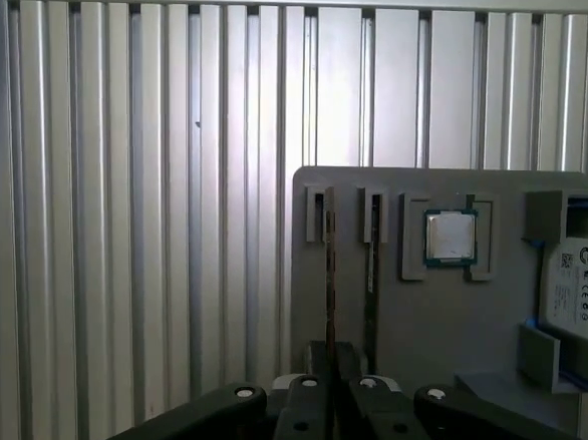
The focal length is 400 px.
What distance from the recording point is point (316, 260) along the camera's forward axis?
0.878 feet

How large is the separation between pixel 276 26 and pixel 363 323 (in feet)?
0.691

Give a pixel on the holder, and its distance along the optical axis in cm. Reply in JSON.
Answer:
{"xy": [432, 328], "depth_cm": 27.0}

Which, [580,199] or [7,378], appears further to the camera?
[7,378]

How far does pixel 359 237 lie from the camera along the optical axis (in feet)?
0.870

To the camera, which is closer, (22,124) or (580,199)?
(580,199)

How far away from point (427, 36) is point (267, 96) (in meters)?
0.119

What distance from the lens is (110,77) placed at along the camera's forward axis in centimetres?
27.2

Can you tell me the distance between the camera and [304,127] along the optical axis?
274 mm

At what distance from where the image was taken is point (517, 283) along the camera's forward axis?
26.9 centimetres

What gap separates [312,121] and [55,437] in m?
0.289

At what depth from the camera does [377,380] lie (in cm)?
11.7

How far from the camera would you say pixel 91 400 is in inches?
10.93

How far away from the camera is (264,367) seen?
27.8cm

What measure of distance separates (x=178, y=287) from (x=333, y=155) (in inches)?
5.56

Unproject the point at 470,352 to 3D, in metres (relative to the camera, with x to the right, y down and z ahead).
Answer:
(0.123, 0.093, 0.271)

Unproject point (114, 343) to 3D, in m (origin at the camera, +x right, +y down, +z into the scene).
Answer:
(-0.126, 0.087, 0.277)
